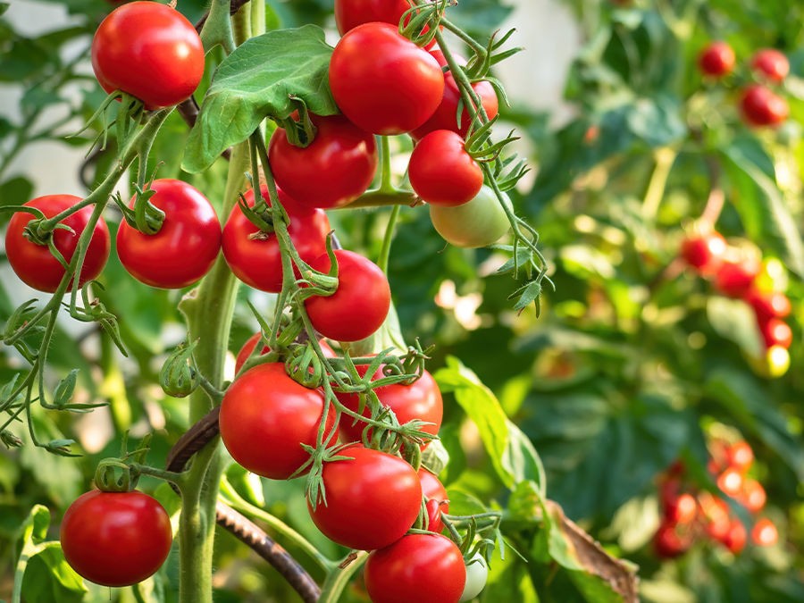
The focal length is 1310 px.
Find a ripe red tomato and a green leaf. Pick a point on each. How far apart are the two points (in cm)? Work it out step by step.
Ripe red tomato: at (272, 421), depth ≈ 43.1 cm
Green leaf: at (261, 89), depth ≈ 44.0 cm
Offset in the image plane ≈ 11.1 cm
Depth offset = 44.0 - 43.1 = 0.9 cm
Distance = √(offset in the image plane² + depth offset²) = √(11.1² + 0.9²) = 11.1 cm
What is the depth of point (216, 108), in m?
0.43
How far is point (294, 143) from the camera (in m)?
0.45
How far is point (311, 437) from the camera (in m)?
0.44
